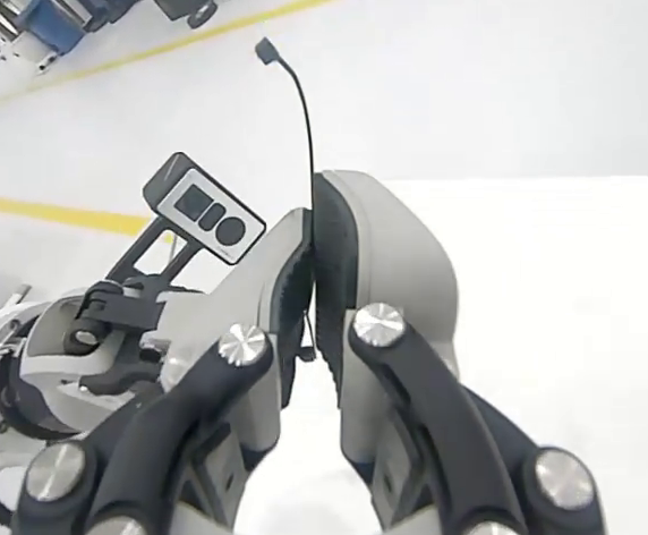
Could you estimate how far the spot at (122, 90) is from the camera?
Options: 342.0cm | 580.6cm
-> 342.0cm
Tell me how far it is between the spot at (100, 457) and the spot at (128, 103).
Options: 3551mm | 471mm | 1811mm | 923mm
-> 3551mm
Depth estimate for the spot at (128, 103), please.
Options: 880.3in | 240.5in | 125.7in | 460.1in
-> 125.7in
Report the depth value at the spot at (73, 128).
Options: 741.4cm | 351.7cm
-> 351.7cm
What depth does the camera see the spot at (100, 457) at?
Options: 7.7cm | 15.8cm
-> 7.7cm
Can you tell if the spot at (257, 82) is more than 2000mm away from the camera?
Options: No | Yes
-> Yes
